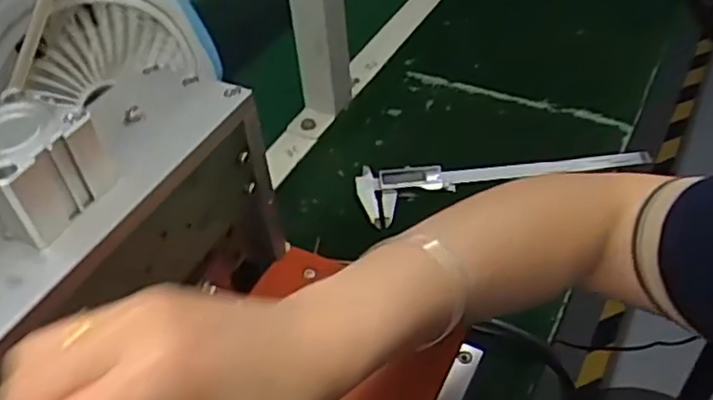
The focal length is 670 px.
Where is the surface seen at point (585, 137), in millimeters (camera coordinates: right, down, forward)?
(240, -66, 708)

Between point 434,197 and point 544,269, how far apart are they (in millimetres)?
294

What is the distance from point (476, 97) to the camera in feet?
2.484

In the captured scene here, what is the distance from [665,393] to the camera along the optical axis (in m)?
1.278

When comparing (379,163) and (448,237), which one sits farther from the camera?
(379,163)

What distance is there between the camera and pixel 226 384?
225mm

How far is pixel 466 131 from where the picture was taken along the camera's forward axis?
71.2cm

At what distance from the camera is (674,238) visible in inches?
14.16

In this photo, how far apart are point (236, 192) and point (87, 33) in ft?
0.736

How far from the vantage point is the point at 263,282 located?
1.489 feet

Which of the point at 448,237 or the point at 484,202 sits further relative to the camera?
the point at 484,202

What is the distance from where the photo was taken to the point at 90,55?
1.751ft

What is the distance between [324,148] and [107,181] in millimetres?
396

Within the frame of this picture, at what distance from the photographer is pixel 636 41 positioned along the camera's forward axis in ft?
2.671

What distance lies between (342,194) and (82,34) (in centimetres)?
27.3

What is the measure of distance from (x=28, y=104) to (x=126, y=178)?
0.055 meters

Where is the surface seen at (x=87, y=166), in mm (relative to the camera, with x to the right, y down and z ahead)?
(-127, -16, 317)

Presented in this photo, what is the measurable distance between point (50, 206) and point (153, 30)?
0.995 ft

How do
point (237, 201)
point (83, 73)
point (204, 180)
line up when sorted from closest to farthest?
point (204, 180)
point (237, 201)
point (83, 73)

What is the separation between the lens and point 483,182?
0.664 m

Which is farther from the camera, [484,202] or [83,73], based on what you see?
[83,73]

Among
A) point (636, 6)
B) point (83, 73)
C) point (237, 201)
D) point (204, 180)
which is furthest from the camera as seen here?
point (636, 6)

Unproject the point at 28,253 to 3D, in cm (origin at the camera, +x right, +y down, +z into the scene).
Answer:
(-14.7, 2.4, 30.2)
